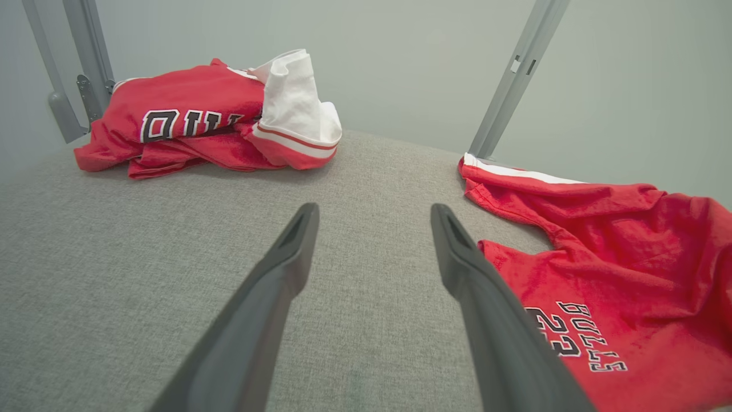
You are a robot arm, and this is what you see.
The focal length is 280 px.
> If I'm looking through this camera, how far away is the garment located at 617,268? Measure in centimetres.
Roughly 22.4 cm.
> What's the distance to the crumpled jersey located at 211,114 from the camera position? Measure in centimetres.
Roughly 23.8 cm.
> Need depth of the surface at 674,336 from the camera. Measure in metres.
Roughly 0.194 m.
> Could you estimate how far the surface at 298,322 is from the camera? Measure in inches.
Roughly 7.0 in.
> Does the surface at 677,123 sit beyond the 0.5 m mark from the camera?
Yes.
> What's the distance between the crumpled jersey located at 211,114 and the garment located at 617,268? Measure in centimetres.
Roughly 36.4 cm.
